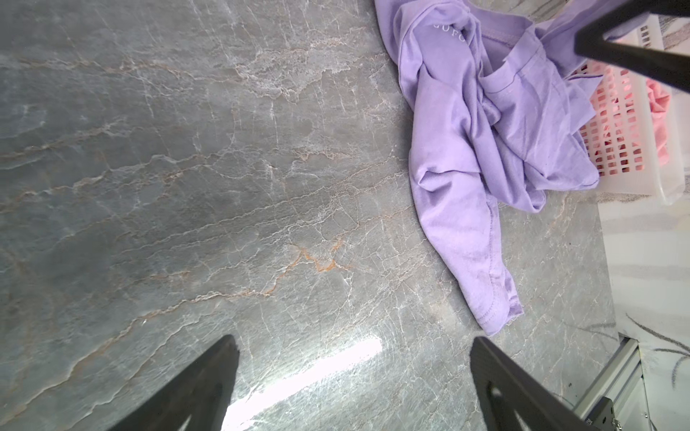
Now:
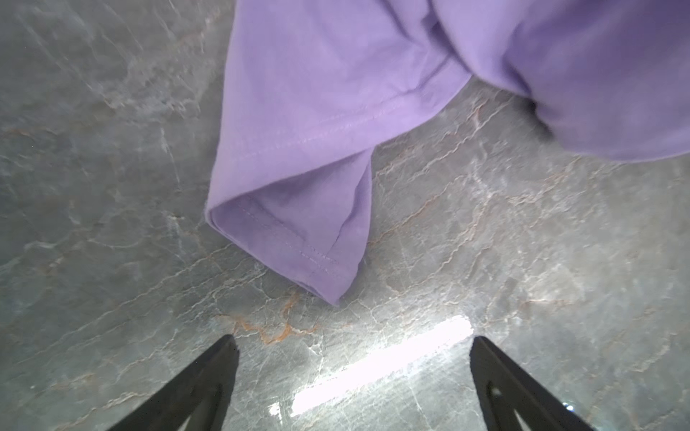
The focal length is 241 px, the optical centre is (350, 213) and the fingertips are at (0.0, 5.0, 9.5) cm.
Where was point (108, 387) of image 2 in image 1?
[199, 285]
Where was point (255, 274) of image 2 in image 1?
[318, 220]
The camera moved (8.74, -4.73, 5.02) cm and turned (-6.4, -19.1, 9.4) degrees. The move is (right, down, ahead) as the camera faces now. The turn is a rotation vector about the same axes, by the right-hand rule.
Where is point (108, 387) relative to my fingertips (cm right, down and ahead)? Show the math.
Same point in image 1: (199, 285)
Lens distortion: small
Without the rotation = (199, 285) rotated by (6.4, 19.1, -9.4) degrees = (306, 263)
Parallax in x = 306 - 108 = 198 px
Pixels from centre = 306 - 350 = -44 px
Depth = (focal length × move right - pixels from centre × move ahead) / parallax = (241 × 8.74 - (-44) × 5.02) / 198 = (2106.34 - (-220.88)) / 198 = 2327.22 / 198 = 11.8 cm
Right of the camera ≈ -11.9 cm
Down from the camera ≈ 8.0 cm
Offset = (right, down, depth) - fingertips = (-11.9, 8.0, 11.8) - (0.0, 5.0, 9.5) = (-11.9, 3.0, 2.3) cm
Would closing now pinch that exact spot? no
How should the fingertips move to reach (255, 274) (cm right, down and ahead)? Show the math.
Same point in image 1: (318, 220)
Lens distortion: small
Without the rotation = (318, 220) rotated by (6.4, 19.1, -9.4) degrees = (398, 191)
Parallax in x = 398 - 255 = 143 px
Pixels from centre = 398 - 350 = 48 px
Depth = (focal length × move right - pixels from centre × move ahead) / parallax = (241 × 8.74 - 48 × 5.02) / 143 = (2106.34 - 240.96) / 143 = 1865.38 / 143 = 13.0 cm
Right of the camera ≈ -5.2 cm
Down from the camera ≈ 3.1 cm
Offset = (right, down, depth) - fingertips = (-5.2, 3.1, 13.0) - (0.0, 5.0, 9.5) = (-5.2, -1.9, 3.5) cm
Would closing now pinch that exact spot? no
